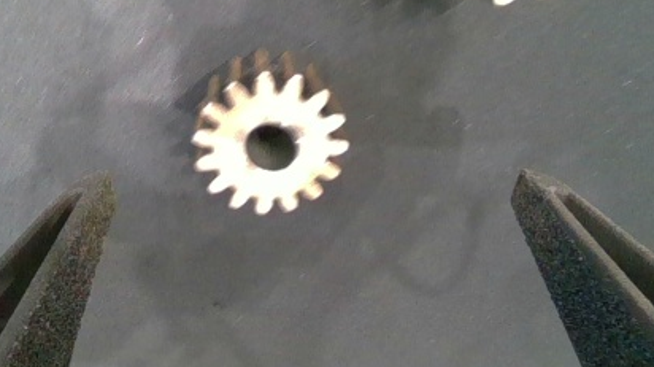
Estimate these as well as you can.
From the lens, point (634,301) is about 3.4 inches away.
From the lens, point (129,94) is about 6.0 inches away.
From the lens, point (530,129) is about 7.2 inches away.
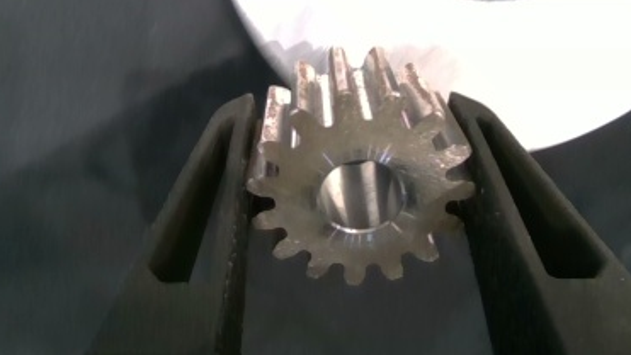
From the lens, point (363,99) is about 3.9 inches away.
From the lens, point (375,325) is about 7.7 inches away.
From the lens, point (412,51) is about 5.7 inches away.
